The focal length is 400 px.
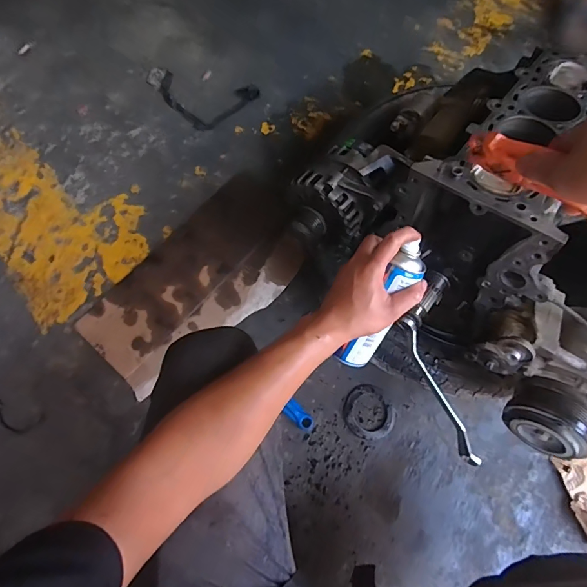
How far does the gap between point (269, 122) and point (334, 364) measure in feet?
1.968

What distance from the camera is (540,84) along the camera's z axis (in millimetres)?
566

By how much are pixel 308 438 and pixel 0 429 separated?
1.906 feet

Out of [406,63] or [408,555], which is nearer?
[408,555]

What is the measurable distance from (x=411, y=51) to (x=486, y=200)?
2.663 ft

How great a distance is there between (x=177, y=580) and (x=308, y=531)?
367 millimetres

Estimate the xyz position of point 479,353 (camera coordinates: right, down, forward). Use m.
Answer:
(0.263, 0.085, 0.558)

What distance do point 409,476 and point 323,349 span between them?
43.7 centimetres

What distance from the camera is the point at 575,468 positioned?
2.394ft

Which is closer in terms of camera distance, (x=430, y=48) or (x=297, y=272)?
(x=297, y=272)

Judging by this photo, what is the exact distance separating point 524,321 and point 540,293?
56 mm

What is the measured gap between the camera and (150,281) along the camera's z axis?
83.1cm

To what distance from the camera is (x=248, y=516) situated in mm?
435

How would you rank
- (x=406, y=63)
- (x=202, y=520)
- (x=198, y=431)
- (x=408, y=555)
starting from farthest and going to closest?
(x=406, y=63) > (x=408, y=555) > (x=202, y=520) > (x=198, y=431)

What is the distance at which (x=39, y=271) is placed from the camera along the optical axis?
2.768 feet

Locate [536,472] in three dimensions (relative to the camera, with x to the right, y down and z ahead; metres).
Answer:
(0.453, 0.334, 0.738)

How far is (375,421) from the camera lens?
0.757m

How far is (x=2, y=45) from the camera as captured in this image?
1.003 metres

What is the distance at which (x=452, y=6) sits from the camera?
1.050 metres

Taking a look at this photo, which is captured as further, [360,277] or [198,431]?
[360,277]

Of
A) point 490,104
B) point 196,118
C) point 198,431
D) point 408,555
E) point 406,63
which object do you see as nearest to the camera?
point 198,431

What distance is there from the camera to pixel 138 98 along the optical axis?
970 millimetres

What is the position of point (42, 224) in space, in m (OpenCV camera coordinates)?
(-0.556, -0.153, 0.875)
